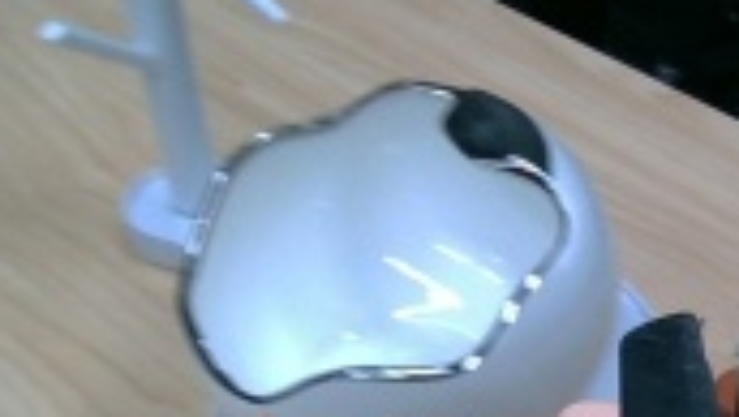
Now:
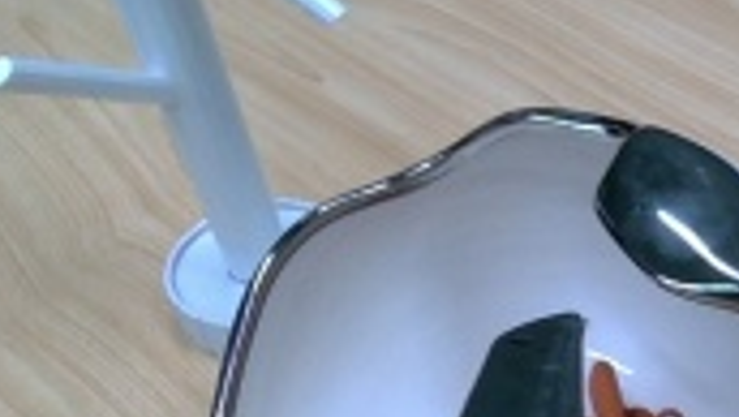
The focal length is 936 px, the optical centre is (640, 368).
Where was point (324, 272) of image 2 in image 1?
[265, 178]
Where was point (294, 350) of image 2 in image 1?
[241, 226]
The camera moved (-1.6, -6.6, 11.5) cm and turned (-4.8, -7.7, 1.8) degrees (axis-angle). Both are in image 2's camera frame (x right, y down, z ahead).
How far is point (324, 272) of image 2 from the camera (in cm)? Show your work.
In image 1: (265, 178)
Lens distortion: small
Without the rotation = (265, 178) rotated by (4.8, 7.7, -1.8) degrees = (392, 115)
Disparity in y = 115 − 272 = -157 px
Pixels from centre = 115 − 368 = -253 px
Depth = (focal length × move down − pixels from centre × move ahead) / disparity = (936 × (-6.6) − (-253) × 11.5) / (-157) = (-6177.6 − (-2909.5)) / (-157) = -3268.1 / (-157) = 20.8 cm
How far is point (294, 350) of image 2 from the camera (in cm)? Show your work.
In image 1: (241, 226)
Lens distortion: small
Without the rotation = (241, 226) rotated by (4.8, 7.7, -1.8) degrees = (372, 163)
Disparity in y = 163 − 350 = -187 px
Pixels from centre = 163 − 368 = -205 px
Depth = (focal length × move down − pixels from centre × move ahead) / disparity = (936 × (-6.6) − (-205) × 11.5) / (-187) = (-6177.6 − (-2357.5)) / (-187) = -3820.1 / (-187) = 20.4 cm
